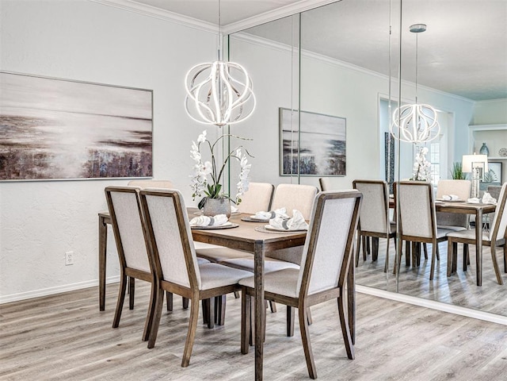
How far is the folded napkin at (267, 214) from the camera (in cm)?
326.6
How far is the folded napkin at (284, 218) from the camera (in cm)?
278.3
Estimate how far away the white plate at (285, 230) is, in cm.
275.5
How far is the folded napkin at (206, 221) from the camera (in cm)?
293.4
